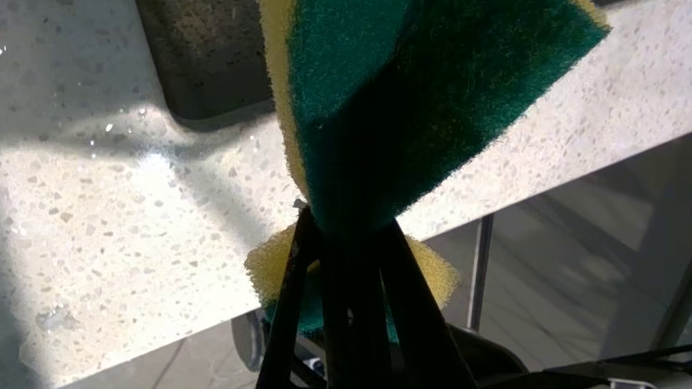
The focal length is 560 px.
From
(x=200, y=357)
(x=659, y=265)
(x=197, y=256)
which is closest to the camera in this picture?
(x=197, y=256)

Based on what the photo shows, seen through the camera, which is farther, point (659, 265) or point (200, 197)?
point (659, 265)

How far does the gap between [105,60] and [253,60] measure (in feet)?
0.293

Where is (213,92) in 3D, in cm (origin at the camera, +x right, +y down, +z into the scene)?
(-5.9, -4.4, 24.2)

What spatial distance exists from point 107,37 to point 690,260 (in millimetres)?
660

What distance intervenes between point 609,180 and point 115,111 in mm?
651

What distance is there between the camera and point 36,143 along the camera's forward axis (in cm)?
18.1

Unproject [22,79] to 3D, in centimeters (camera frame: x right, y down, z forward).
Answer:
(-10.3, -3.7, 17.0)

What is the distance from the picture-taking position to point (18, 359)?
0.707ft

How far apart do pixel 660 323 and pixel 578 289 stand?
12.3cm

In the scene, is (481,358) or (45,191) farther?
(481,358)

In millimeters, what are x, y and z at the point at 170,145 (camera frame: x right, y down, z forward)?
(-66, -18, 204)

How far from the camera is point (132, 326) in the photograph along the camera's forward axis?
0.235m

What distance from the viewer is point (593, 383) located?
1.553 feet

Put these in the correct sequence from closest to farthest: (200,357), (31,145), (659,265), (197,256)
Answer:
(31,145) < (197,256) < (659,265) < (200,357)

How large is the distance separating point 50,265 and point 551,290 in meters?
0.785

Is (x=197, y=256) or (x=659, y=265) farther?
(x=659, y=265)

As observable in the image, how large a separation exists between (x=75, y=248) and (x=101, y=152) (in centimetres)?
4.1

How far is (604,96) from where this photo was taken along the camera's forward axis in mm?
321

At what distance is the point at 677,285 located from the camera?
0.662 m

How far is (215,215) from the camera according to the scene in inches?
8.98

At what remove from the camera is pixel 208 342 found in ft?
4.611

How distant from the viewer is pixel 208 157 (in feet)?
0.702
